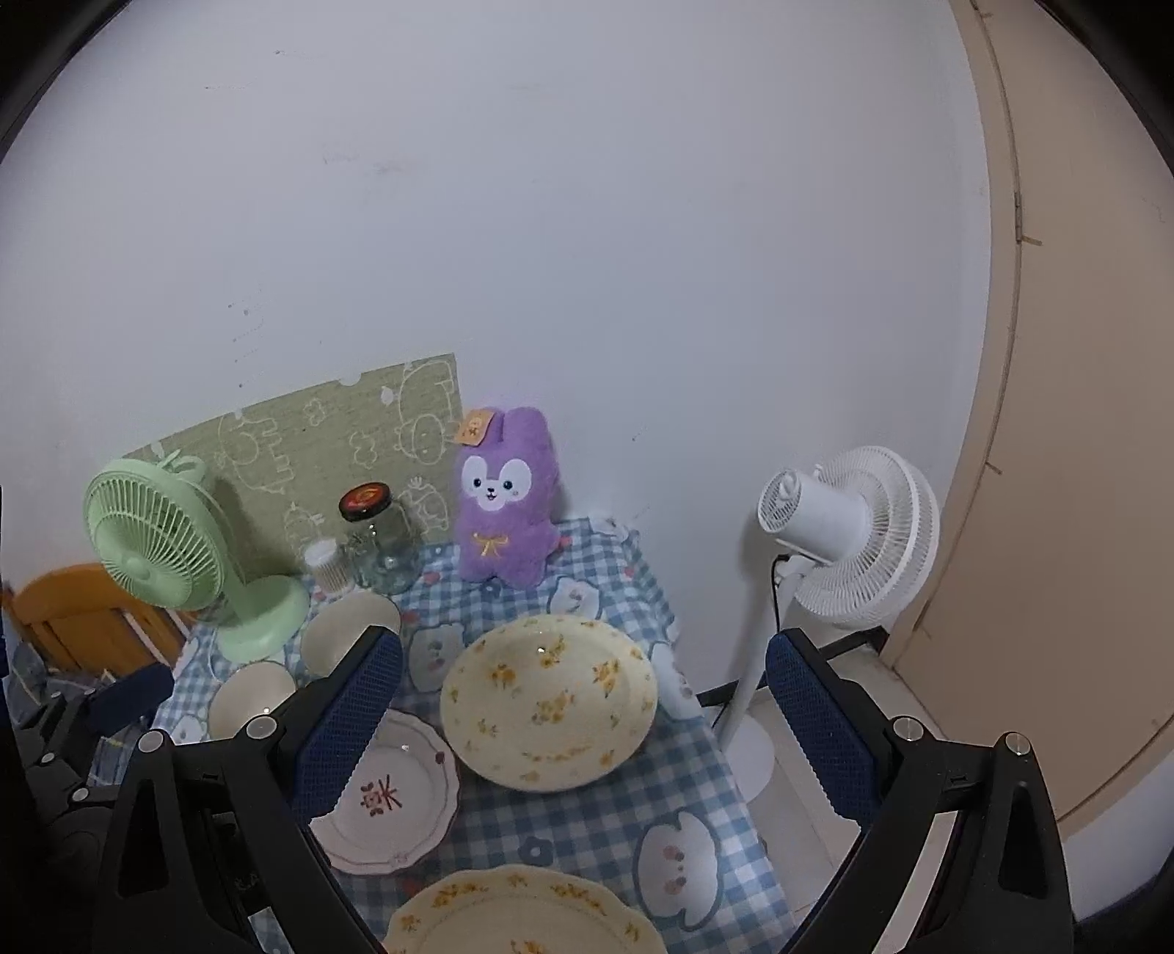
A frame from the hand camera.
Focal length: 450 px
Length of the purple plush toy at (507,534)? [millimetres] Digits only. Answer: 215
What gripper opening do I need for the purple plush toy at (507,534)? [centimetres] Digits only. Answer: 11.3
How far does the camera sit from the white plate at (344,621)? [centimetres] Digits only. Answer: 45.8
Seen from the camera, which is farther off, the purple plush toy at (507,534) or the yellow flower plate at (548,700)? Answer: purple plush toy
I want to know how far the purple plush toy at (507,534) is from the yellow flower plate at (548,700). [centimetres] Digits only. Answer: 20.3
